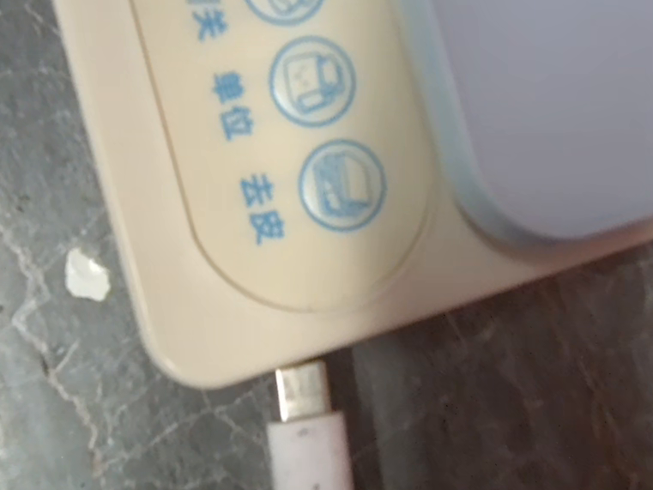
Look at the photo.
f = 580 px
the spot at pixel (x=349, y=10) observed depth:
0.091 m
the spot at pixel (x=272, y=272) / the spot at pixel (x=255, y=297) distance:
0.004 m
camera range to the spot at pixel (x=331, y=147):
0.088 m
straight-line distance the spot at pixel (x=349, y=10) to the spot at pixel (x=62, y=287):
0.063 m
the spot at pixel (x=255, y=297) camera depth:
0.084 m
